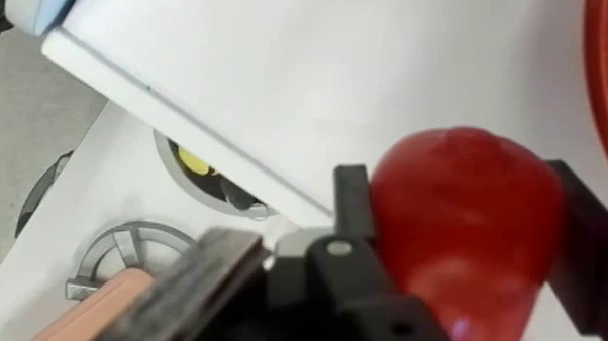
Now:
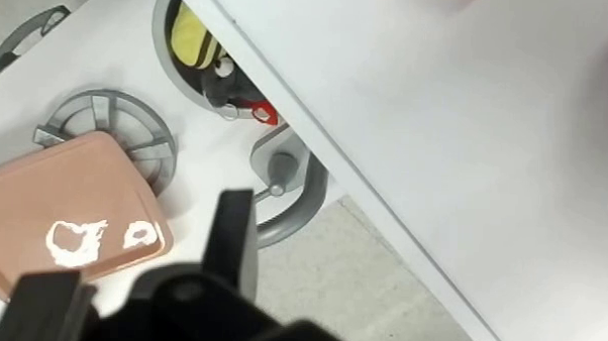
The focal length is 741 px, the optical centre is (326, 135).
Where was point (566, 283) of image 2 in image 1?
out of view
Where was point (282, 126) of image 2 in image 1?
hidden
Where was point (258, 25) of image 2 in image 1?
[176, 82]
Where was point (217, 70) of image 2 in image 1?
hidden
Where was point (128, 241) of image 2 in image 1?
out of view
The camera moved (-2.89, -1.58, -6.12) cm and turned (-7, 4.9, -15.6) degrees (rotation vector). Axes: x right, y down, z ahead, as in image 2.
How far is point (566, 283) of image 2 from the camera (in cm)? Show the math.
Match in image 1: out of view, so can't triangulate
Estimated depth: about 31.0 cm
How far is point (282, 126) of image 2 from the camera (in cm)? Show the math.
Match in image 1: hidden, so can't triangulate
Estimated depth: about 71.3 cm
